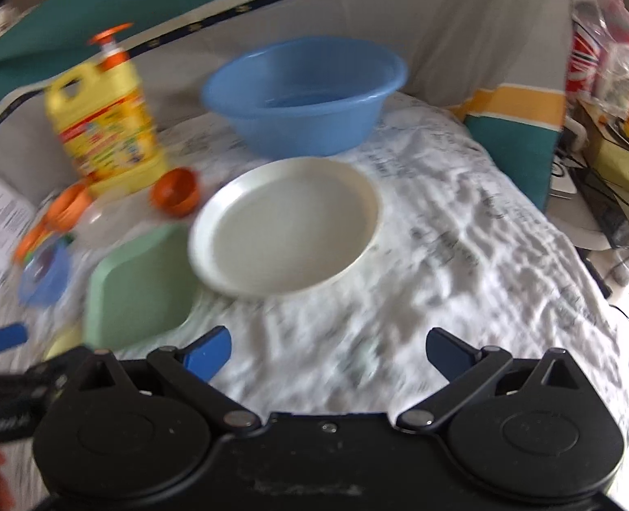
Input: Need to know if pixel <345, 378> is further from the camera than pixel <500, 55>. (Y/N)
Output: N
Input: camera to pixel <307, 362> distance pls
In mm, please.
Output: 209
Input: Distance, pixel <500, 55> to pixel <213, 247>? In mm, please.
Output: 519
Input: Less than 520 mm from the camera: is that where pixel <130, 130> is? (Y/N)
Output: Y
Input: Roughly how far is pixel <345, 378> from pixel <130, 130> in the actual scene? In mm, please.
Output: 405
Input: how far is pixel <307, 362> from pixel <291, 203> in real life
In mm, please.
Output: 174
